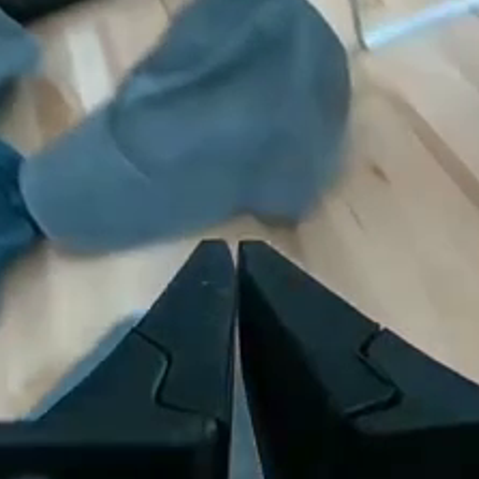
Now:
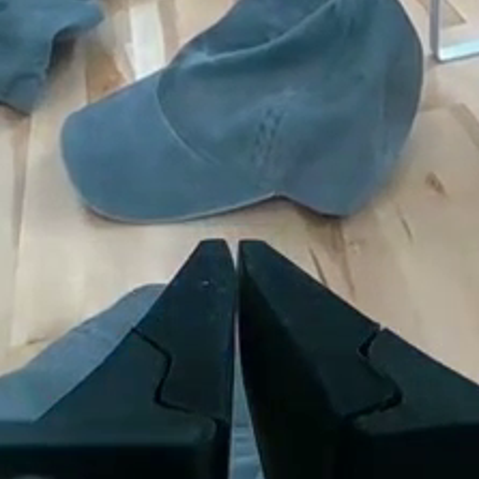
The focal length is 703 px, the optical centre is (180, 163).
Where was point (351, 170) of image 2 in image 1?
[297, 175]
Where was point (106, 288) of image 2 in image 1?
[88, 325]
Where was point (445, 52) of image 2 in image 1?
[370, 37]
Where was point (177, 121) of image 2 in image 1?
[130, 151]
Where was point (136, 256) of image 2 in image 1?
[111, 289]
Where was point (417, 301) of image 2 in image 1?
[375, 288]
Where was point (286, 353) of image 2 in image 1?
on the gripper
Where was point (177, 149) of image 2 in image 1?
[133, 179]
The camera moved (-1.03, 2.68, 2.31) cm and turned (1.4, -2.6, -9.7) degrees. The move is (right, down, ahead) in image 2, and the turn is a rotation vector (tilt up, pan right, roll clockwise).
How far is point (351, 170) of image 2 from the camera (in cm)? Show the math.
In image 1: (297, 175)
Lens distortion: small
Without the rotation = (297, 175) rotated by (-1.4, 2.6, 9.7) degrees = (325, 215)
Parallax in y = 215 - 170 = 45 px
Pixels from centre = 215 - 163 = 52 px
Depth = (focal length * move down - pixels from centre * move ahead) / parallax = (703 * 2.68 - 52 * 2.31) / 45 = (1884.04 - 120.12) / 45 = 1763.92 / 45 = 39.2 cm
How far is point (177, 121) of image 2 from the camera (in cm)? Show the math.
In image 1: (130, 151)
Lens distortion: small
Without the rotation = (130, 151) rotated by (-1.4, 2.6, 9.7) degrees = (163, 163)
Parallax in y = 163 - 121 = 42 px
Pixels from centre = 163 - 163 = 0 px
Depth = (focal length * move down - pixels from centre * move ahead) / parallax = (703 * 2.68 - 0 * 2.31) / 42 = (1884.04 - 0) / 42 = 1884.04 / 42 = 44.9 cm
